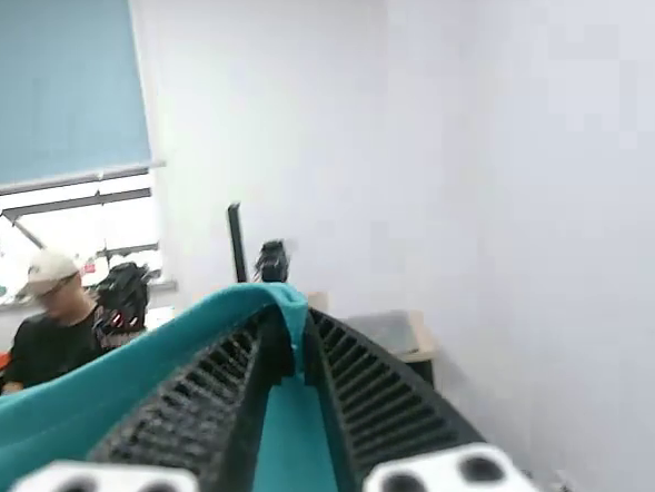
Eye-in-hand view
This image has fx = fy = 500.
Give me the range from the camera to the point at (367, 227). Use inches. Reply in plain English.
Seen from the camera, the point at (367, 227) lies at a depth of 69.3 in.
Give me the range from the camera to the point at (525, 338). Use inches. Reply in plain English.
Seen from the camera, the point at (525, 338) lies at a depth of 41.7 in.
Give me the range from the camera to the point at (533, 95). Use inches. Reply in plain English.
Seen from the camera, the point at (533, 95) lies at a depth of 36.1 in.
Give me the range from the camera to the point at (509, 317). Use inches. Reply in plain English.
Seen from the camera, the point at (509, 317) lies at a depth of 43.8 in.
Give me the range from the camera to the point at (552, 29). Use inches. Reply in plain English.
Seen from the camera, the point at (552, 29) lies at a depth of 33.3 in.
Give me the range from the camera to the point at (271, 232). Use inches. Reply in plain English.
Seen from the camera, the point at (271, 232) lies at a depth of 71.5 in.
